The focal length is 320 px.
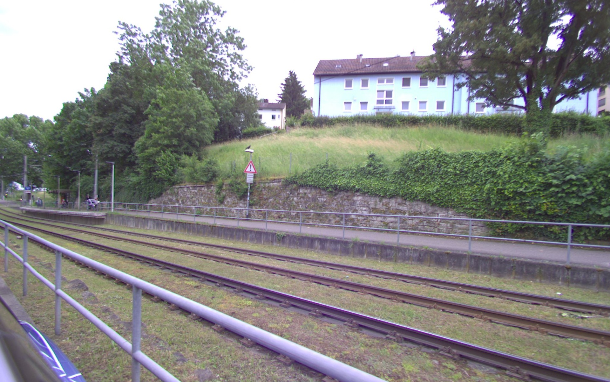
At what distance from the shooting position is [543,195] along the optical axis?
30.2ft

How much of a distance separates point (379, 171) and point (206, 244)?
8.41m

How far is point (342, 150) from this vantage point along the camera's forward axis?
1811cm

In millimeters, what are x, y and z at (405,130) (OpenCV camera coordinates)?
(7986, -4341, 24014)

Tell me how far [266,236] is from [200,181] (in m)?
11.3

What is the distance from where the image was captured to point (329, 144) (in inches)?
812

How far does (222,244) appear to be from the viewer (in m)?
14.4

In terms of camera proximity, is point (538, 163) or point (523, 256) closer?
point (523, 256)

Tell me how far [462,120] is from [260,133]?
21.9 meters

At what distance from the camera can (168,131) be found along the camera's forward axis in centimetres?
2528

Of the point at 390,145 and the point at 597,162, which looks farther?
the point at 390,145

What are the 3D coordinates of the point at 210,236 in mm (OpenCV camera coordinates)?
(-4532, 2293, 16055)

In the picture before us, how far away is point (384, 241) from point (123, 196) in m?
29.4

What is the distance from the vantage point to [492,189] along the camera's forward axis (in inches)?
403

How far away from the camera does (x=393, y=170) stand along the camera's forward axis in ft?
42.9

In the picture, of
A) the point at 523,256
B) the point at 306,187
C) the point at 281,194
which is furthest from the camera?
the point at 281,194

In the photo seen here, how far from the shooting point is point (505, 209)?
9852 mm

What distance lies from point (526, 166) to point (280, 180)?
36.4ft

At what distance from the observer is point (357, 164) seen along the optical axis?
1425 cm

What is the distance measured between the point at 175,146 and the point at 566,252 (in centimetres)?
2525

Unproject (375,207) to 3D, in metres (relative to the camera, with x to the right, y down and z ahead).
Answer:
(3.15, 0.70, 13.27)

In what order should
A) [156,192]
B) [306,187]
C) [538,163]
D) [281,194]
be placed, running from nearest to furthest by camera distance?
[538,163] → [306,187] → [281,194] → [156,192]

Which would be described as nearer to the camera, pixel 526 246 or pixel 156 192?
pixel 526 246
